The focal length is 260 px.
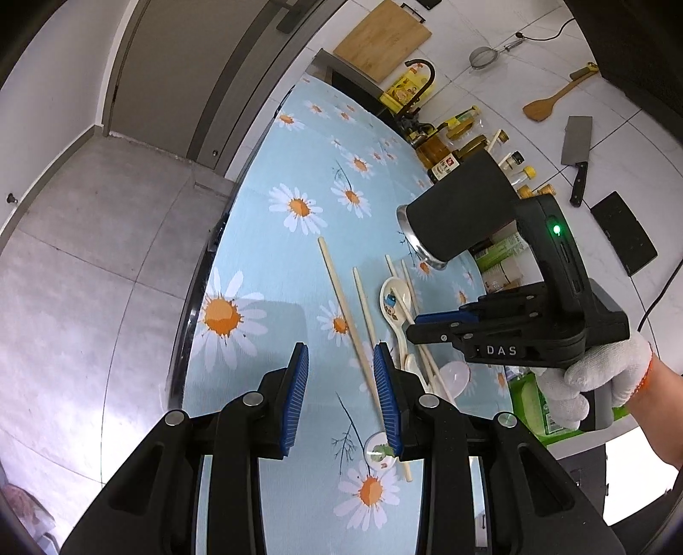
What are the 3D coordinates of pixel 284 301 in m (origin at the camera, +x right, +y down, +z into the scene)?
(-0.041, 0.011, 0.181)

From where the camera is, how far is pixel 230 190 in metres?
1.324

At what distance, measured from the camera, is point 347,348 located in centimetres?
19.7

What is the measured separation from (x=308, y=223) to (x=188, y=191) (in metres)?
1.270

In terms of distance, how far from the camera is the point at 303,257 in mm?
212

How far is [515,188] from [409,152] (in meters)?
0.316

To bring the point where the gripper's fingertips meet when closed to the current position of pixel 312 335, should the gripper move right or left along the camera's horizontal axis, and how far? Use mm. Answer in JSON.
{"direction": "left", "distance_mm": 21}

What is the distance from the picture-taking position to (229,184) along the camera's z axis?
1340 mm

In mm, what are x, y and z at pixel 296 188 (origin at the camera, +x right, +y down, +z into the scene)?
(-47, -97, 250)

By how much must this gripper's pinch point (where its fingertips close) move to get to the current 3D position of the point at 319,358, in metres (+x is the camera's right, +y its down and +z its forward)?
(-0.017, 0.015, 0.046)

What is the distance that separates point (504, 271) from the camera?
45.1cm

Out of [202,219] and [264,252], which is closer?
[264,252]

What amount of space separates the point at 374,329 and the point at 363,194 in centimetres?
19.6

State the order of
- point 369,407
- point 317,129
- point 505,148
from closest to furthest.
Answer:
point 369,407 → point 317,129 → point 505,148

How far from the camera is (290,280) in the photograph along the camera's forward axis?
19.2 cm

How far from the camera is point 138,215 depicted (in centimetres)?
91.4

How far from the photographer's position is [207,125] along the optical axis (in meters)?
1.034

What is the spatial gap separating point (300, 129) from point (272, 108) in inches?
37.51

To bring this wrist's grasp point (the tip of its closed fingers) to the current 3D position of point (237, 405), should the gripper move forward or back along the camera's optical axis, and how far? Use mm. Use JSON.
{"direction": "back", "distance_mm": 57}

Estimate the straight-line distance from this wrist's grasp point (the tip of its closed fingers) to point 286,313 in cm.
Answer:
6.3

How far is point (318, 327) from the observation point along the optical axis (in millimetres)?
189

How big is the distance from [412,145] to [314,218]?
693 millimetres

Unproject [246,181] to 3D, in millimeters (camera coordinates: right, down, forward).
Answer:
(-86, -93, 210)

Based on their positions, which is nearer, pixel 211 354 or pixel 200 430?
pixel 200 430

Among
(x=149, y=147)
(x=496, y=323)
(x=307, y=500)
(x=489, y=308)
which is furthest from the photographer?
(x=149, y=147)

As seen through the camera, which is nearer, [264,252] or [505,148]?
[264,252]

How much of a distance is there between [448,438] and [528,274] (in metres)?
0.550
